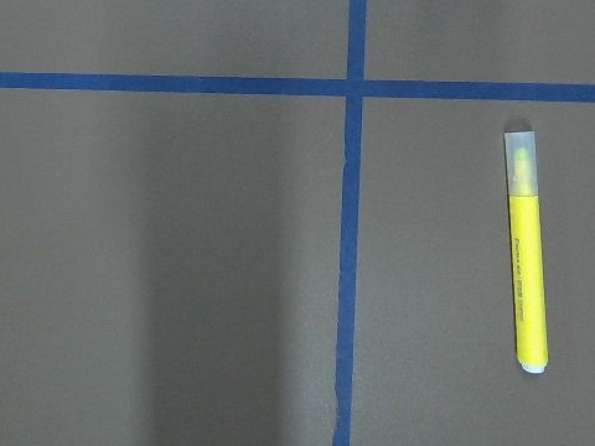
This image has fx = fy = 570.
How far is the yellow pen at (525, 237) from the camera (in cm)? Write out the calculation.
Actual size ≈ 13.4 cm
Endpoints: (519, 133), (533, 373)
Size in the image = sqrt((533 - 519)^2 + (373 - 133)^2) = 240 px
Distance = focal length * actual size / size in the image = 570 * 13.4 / 240 = 31.8 cm
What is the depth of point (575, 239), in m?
0.327
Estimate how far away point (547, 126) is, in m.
0.327
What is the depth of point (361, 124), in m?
0.339
